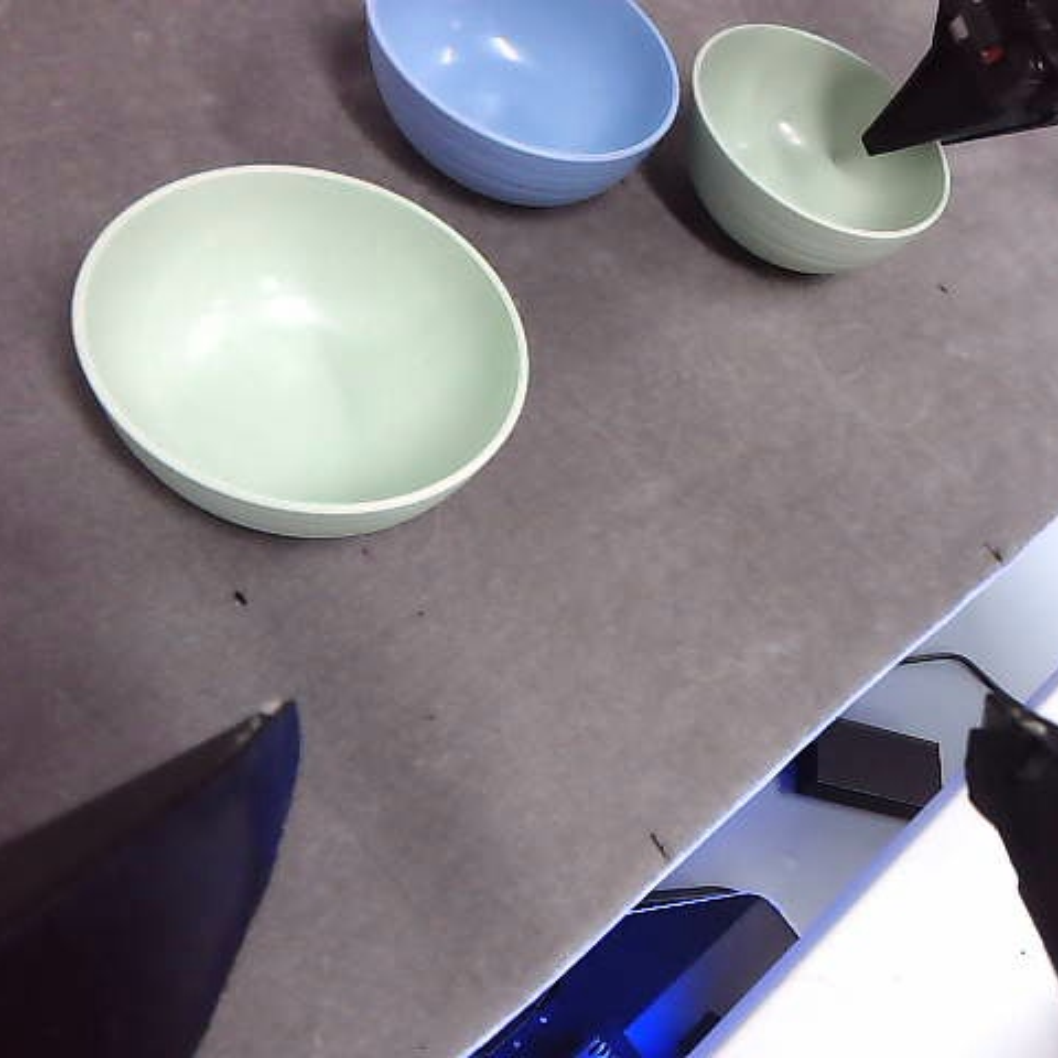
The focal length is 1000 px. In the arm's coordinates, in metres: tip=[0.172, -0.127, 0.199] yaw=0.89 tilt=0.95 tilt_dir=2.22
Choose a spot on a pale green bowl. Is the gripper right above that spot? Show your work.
Pale green bowl: pixel (303, 351)
Where the gripper would land: (422, 961)
Error right in the picture ~ -0.069 m
Error up in the picture ~ 0.204 m
Picture right, in the arm's axes = (cos(yaw), sin(yaw)) = (cos(0.89), sin(0.89)) = (0.629, 0.777)
Picture up, in the arm's axes = (-sin(yaw), cos(yaw)) = (-0.777, 0.629)
Move = error right * picture right + error up * picture up = -0.069 * (0.629, 0.777) + 0.204 * (-0.777, 0.629) = (-0.202, 0.075) m
Target = tip + move = (0.172, -0.127) + (-0.202, 0.075) = (-0.030, -0.052) m
Distance to move = sqrt((-0.202)**2 + 0.075**2) = 0.215 m
Lined up (within 0.02 m)? 0.215 >= 0.02, so no
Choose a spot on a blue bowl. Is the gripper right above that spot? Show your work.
Blue bowl: pixel (532, 100)
Where the gripper would land: (422, 961)
Error right in the picture ~ 0.008 m
Error up in the picture ~ 0.389 m
Picture right, in the arm's axes = (cos(yaw), sin(yaw)) = (cos(0.89), sin(0.89)) = (0.629, 0.777)
Picture up, in the arm's axes = (-sin(yaw), cos(yaw)) = (-0.777, 0.629)
Move = error right * picture right + error up * picture up = 0.008 * (0.629, 0.777) + 0.389 * (-0.777, 0.629) = (-0.297, 0.251) m
Target = tip + move = (0.172, -0.127) + (-0.297, 0.251) = (-0.125, 0.124) m
Distance to move = sqrt((-0.297)**2 + 0.251**2) = 0.389 m
Lined up (within 0.02 m)? 0.389 >= 0.02, so no
